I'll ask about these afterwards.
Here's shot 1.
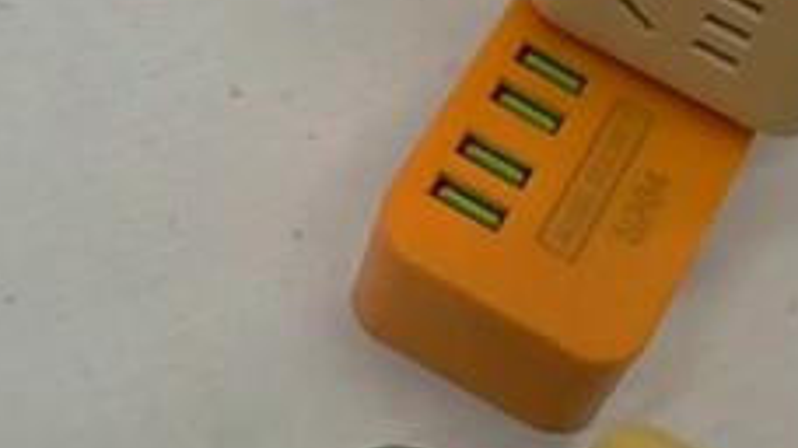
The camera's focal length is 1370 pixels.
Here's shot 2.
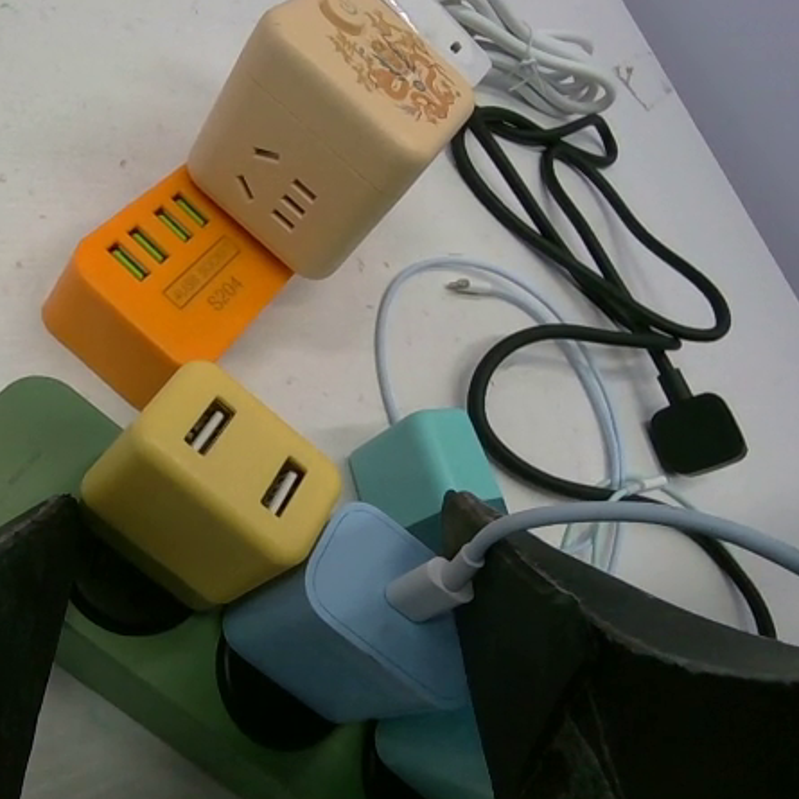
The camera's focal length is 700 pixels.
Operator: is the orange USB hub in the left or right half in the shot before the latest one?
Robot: right
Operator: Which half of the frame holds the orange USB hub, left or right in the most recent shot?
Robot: left
